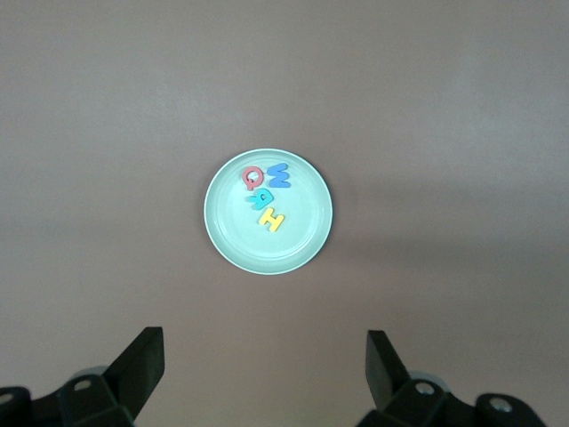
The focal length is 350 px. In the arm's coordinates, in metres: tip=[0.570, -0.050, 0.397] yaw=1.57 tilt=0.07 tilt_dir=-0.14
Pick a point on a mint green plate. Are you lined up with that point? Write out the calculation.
Mint green plate: at (261, 251)
Going straight down, the gripper lands at: (283, 216)
Offset right in the picture ≈ -0.037 m
Offset up in the picture ≈ -0.057 m
Picture right, in the arm's axes = (cos(yaw), sin(yaw)) = (cos(1.57), sin(1.57)) = (0.001, 1.000)
Picture up, in the arm's axes = (-sin(yaw), cos(yaw)) = (-1.000, 0.001)
Move = offset right * picture right + offset up * picture up = -0.037 * (0.001, 1.000) + (-0.057) * (-1.000, 0.001) = (0.057, -0.037) m
New position = tip + move = (0.570, -0.050) + (0.057, -0.037) = (0.627, -0.087) m
Length of the move = sqrt(0.057^2 + (-0.037)^2) = 0.068 m
Lined up (within 0.02 m)? 0.068 >= 0.02, so no
